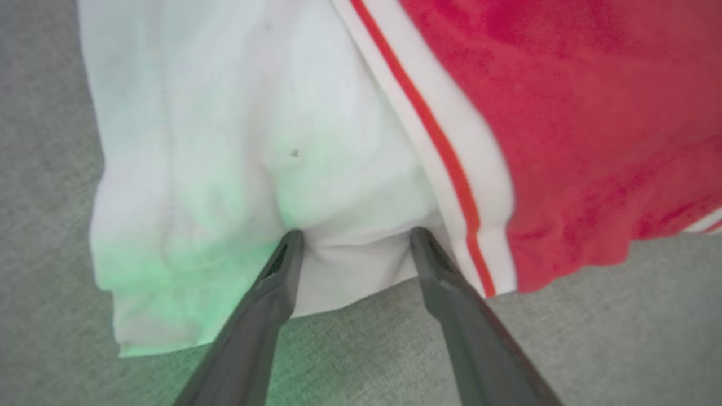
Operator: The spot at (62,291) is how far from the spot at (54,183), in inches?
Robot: 1.4 inches.
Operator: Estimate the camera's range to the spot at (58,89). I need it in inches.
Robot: 3.3 inches.
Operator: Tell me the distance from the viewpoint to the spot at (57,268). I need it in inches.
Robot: 3.4 inches.
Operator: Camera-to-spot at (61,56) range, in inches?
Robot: 3.3 inches.
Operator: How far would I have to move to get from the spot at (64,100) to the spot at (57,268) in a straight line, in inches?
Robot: 2.2 inches.
